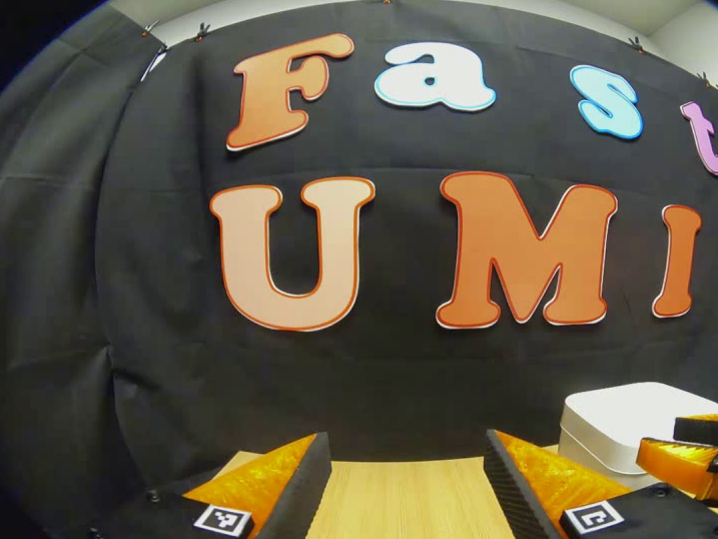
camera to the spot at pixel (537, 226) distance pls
21.0 inches.
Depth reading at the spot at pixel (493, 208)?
21.1 inches.
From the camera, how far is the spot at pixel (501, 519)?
14.4 inches.
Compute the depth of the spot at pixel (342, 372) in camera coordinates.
22.6 inches.
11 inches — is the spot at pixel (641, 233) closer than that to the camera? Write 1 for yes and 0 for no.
0
